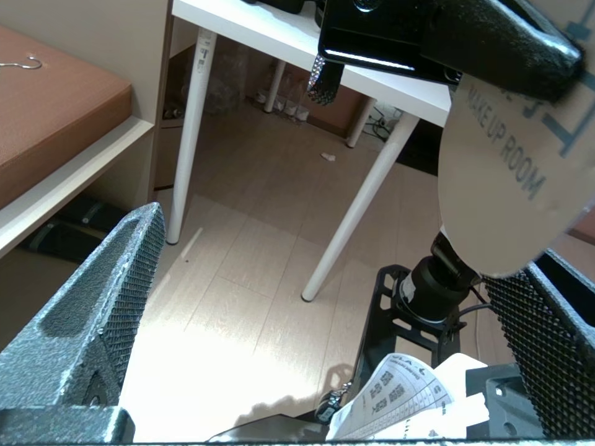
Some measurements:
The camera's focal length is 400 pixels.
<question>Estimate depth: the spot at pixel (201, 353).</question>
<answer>I'd estimate 40.4 inches.</answer>
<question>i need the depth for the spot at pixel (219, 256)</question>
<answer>The camera is 50.0 inches from the spot at pixel (219, 256).</answer>
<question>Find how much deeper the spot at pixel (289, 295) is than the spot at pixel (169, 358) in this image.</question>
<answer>Around 10.5 inches, I think.</answer>
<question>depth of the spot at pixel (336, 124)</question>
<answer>The spot at pixel (336, 124) sits about 80.1 inches away.</answer>
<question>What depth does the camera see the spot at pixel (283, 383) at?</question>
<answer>I'd say 41.2 inches.</answer>
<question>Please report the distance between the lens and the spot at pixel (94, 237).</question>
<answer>Close to 41.4 inches.</answer>
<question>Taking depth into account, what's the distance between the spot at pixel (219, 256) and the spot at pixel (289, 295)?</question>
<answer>Approximately 10.0 inches.</answer>
